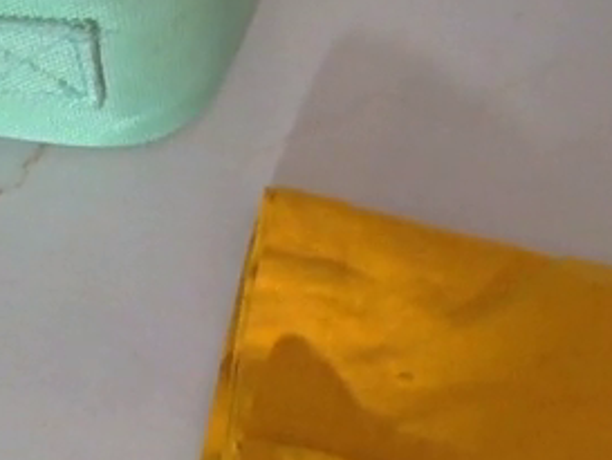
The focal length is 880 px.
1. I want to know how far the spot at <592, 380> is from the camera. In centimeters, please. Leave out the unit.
23.5
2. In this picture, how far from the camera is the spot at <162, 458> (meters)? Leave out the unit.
0.218
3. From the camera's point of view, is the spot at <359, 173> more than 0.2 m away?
Yes.
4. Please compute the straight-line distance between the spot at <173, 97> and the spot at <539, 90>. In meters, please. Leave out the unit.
0.113
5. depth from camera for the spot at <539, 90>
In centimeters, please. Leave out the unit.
27.6
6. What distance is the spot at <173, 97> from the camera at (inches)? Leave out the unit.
9.4
